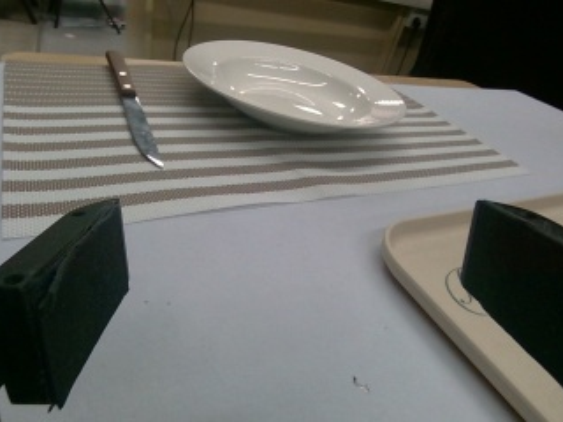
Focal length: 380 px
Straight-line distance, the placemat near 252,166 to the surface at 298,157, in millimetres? 45 millimetres
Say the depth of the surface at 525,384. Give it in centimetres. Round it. Close to 18 centimetres.
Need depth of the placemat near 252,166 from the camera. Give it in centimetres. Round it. The camera is 28 centimetres from the placemat near 252,166.
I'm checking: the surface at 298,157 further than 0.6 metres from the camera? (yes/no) No
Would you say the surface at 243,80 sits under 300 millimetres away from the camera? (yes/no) No
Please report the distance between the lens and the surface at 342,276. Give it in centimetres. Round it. It's roughly 21 centimetres from the lens.
